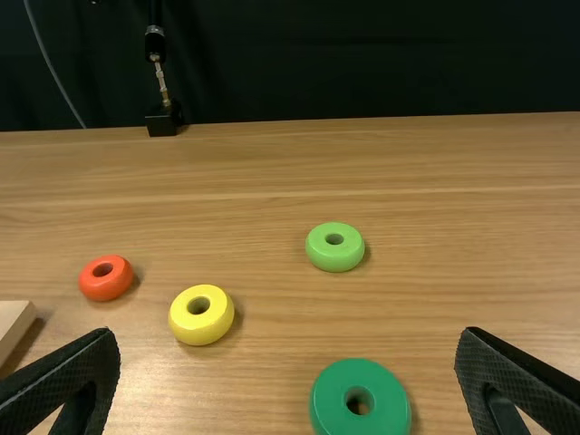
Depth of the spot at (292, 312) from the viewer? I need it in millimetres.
Approx. 279 mm.
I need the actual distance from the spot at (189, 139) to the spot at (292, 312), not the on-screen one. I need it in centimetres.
Approx. 38.3 cm.
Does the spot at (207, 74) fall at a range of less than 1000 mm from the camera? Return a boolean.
True
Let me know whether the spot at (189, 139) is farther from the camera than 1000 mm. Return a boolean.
False
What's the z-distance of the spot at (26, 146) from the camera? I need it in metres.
Approx. 0.580 m.
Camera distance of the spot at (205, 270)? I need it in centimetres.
Approx. 32.2 cm.
